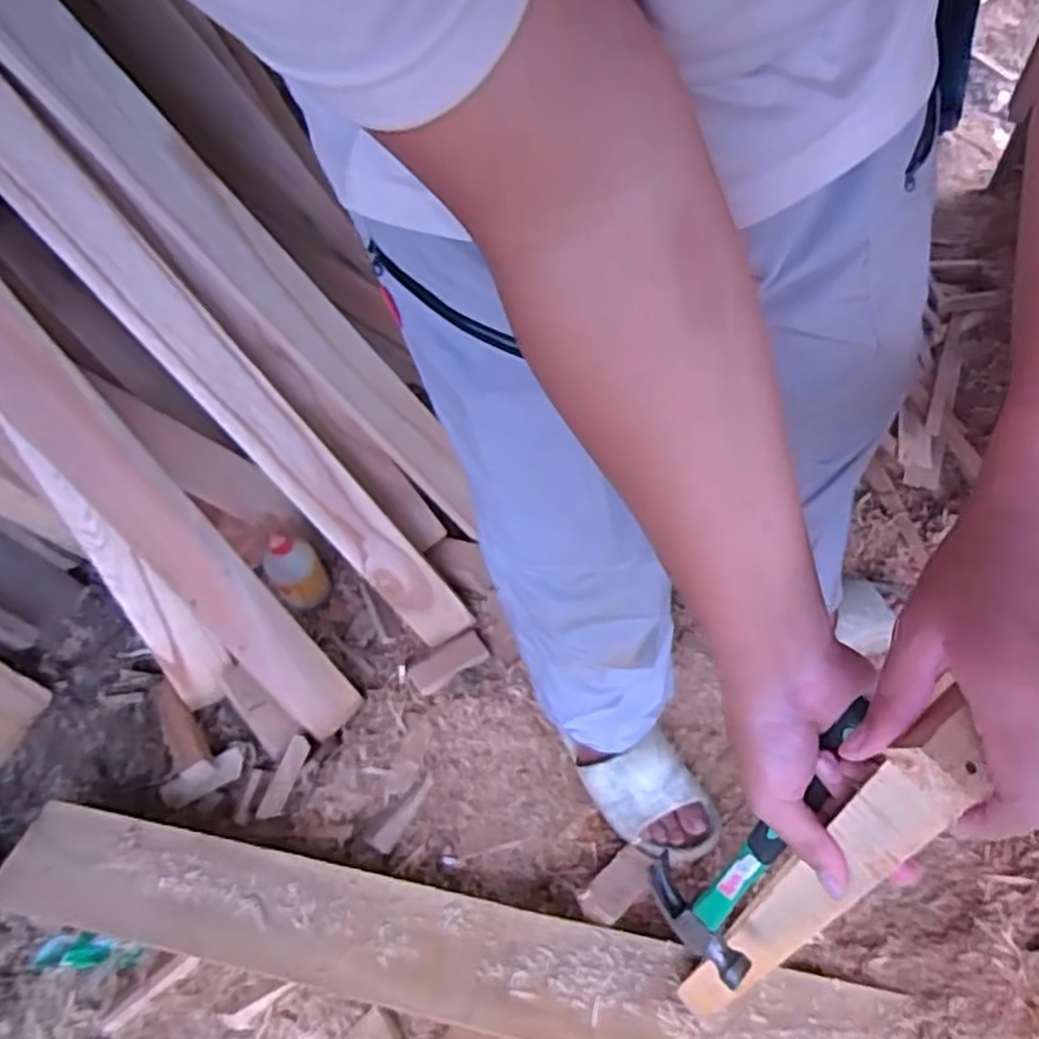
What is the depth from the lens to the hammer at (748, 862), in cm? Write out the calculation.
Edge pixels: (862, 698), (728, 988)
True size parallel to the image plane ~ 20.1 cm
Size in the image = sqrt((862 - 728)**2 + (988 - 698)**2) = 319 px
Focal length ~ 760 px
Distance from the camera = focal length * true size / size in the image = 760 * 20.1 / 319 = 47.9 cm
